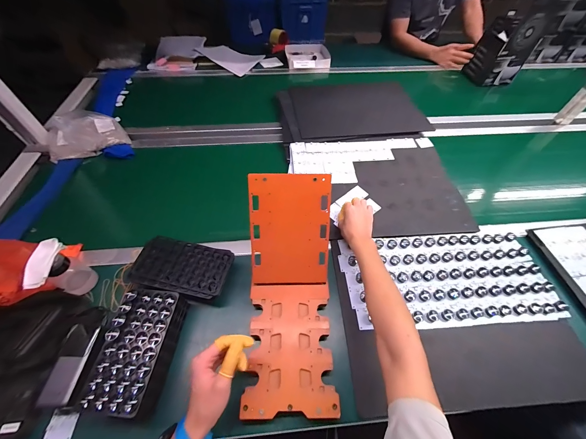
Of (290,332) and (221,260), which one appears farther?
(221,260)

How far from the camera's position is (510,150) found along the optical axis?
1098 millimetres

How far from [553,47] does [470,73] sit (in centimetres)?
44.3

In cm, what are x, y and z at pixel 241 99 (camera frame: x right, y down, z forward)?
(-25.2, -58.9, 122.0)

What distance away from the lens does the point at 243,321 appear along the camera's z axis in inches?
22.86

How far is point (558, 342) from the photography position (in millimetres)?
487

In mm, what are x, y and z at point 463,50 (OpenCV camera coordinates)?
(796, -789, 1156)

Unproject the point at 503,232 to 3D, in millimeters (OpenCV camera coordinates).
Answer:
(565, 34, 664)

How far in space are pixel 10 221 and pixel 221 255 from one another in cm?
60.0

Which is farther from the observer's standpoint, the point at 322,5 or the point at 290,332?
the point at 322,5

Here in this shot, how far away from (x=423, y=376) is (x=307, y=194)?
0.336 meters

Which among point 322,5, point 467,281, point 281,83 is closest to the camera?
point 467,281

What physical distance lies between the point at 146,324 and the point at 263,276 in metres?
0.228

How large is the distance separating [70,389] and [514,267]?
934 millimetres

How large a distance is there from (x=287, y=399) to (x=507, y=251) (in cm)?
62.9

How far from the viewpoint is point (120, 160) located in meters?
0.833

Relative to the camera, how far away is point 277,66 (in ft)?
3.930

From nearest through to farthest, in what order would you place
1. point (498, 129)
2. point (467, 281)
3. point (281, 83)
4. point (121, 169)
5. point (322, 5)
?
point (467, 281), point (121, 169), point (498, 129), point (281, 83), point (322, 5)

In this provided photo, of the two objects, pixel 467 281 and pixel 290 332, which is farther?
pixel 467 281

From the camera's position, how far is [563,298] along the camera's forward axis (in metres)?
0.558

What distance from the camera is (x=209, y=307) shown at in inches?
21.62

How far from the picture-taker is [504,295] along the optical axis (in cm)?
56.2

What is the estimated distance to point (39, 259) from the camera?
1.529ft
